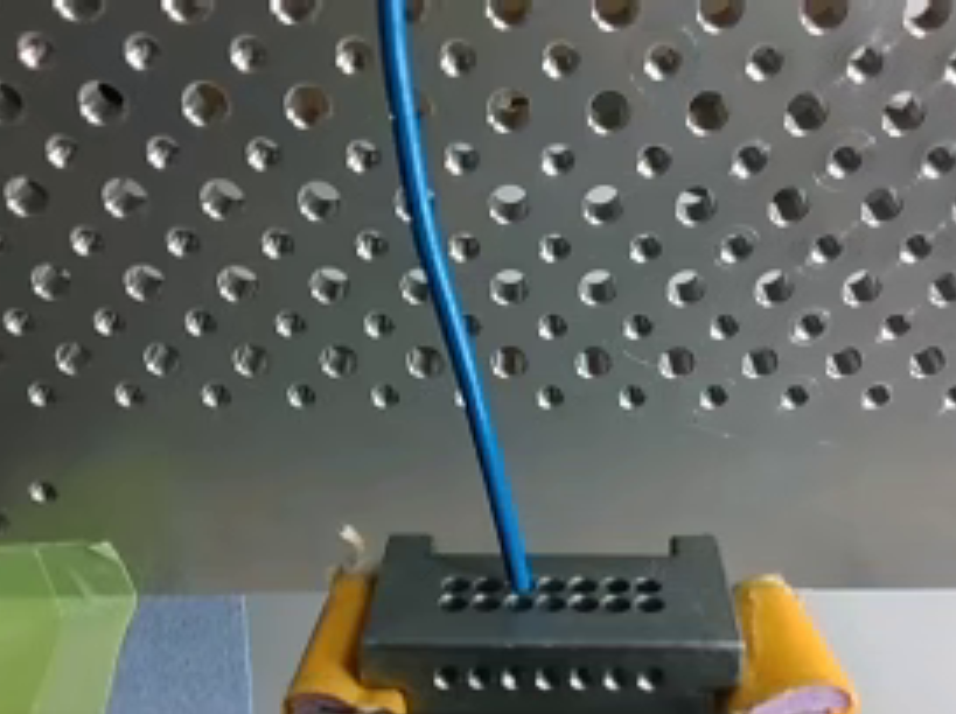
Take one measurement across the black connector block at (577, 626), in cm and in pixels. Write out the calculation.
True size ≈ 4.1 cm
Opposite edges: (365, 626), (733, 626)
Size in the image = 733 − 365 = 368 px
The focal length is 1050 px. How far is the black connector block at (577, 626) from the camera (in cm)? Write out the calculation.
Depth = focal length × true size / size in the image = 1050 × 4.1 / 368 = 11.7 cm
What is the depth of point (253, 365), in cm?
25.1
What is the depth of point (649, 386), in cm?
25.7
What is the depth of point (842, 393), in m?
0.26
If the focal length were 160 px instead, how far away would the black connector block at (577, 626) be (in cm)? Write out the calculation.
Depth = focal length × true size / size in the image = 160 × 4.1 / 368 = 1.8 cm
